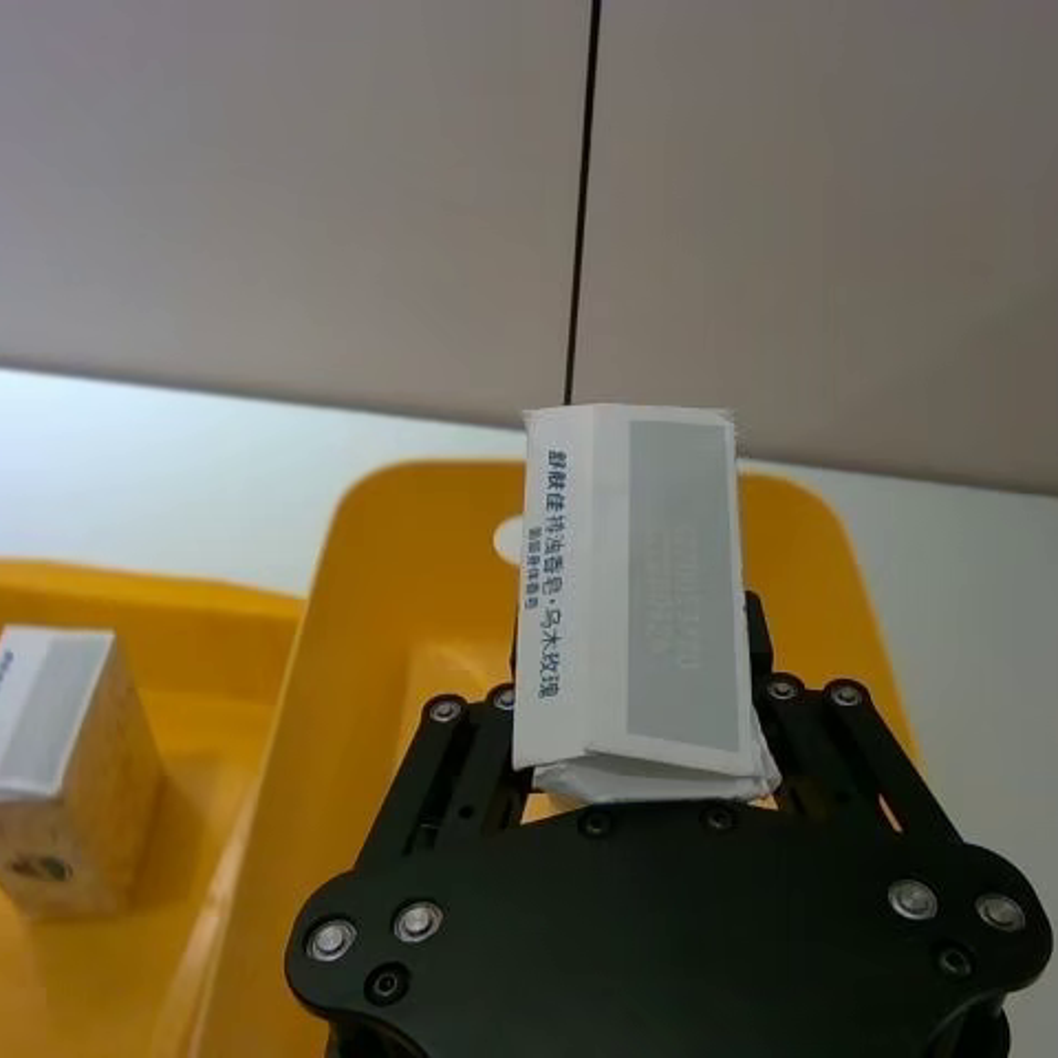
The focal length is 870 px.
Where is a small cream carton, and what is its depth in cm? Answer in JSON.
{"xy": [45, 783], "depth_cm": 24.9}
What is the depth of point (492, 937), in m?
0.108
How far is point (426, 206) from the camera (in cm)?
42.6
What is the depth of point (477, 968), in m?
0.104
